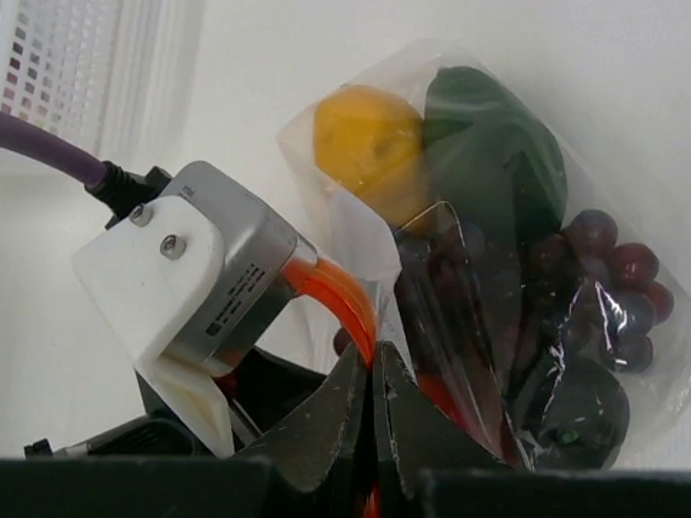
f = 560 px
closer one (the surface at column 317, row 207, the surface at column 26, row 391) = The surface at column 317, row 207.
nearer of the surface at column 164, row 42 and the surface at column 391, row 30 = The surface at column 391, row 30.
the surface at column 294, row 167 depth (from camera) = 36.3 centimetres.
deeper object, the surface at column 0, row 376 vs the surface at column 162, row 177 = The surface at column 0, row 376.
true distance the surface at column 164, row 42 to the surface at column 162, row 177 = 35.3 centimetres.
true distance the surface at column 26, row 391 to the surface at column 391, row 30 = 40.0 centimetres.
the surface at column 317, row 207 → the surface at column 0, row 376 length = 33.2 centimetres.
